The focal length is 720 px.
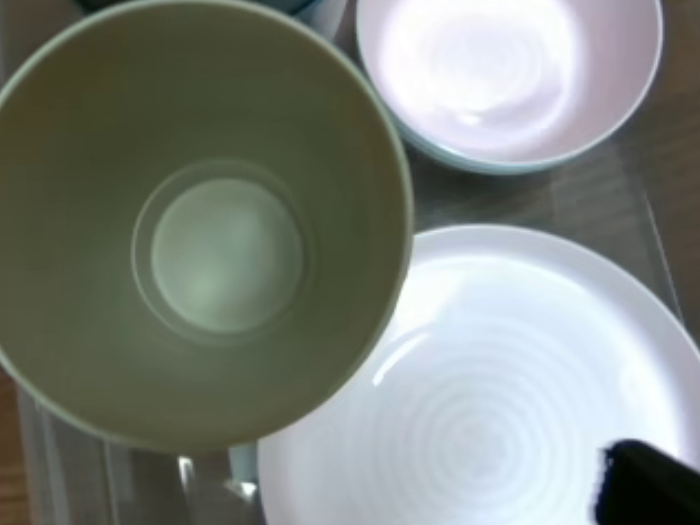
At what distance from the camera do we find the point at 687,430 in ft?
1.032

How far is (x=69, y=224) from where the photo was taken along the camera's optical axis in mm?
171

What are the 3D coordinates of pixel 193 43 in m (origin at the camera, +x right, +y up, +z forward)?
(-0.034, 0.047, 0.150)

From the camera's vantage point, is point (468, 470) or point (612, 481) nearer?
point (612, 481)

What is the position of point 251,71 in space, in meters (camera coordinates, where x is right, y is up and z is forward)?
(-0.023, 0.043, 0.160)

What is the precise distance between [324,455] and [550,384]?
3.98 inches

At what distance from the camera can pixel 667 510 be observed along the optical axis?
0.287 ft

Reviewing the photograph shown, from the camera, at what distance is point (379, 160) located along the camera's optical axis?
150mm

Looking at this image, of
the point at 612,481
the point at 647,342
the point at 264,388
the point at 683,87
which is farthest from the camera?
the point at 683,87

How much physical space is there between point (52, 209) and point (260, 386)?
64mm

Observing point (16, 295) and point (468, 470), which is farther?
point (468, 470)

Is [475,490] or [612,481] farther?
[475,490]

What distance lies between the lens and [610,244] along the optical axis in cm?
35.4

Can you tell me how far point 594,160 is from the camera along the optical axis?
1.173ft

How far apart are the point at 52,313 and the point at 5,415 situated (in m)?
0.209

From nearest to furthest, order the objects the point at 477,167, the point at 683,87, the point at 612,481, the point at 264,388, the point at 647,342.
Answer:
the point at 612,481 < the point at 264,388 < the point at 477,167 < the point at 647,342 < the point at 683,87

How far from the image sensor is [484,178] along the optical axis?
35.3 centimetres

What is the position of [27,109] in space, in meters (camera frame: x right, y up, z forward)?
(-0.068, 0.032, 0.142)

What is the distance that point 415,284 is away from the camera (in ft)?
1.022

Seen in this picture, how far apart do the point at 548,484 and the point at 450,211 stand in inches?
4.94

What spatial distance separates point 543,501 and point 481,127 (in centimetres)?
16.0

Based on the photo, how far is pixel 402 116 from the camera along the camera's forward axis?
0.286 meters

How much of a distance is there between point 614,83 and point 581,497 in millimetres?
171
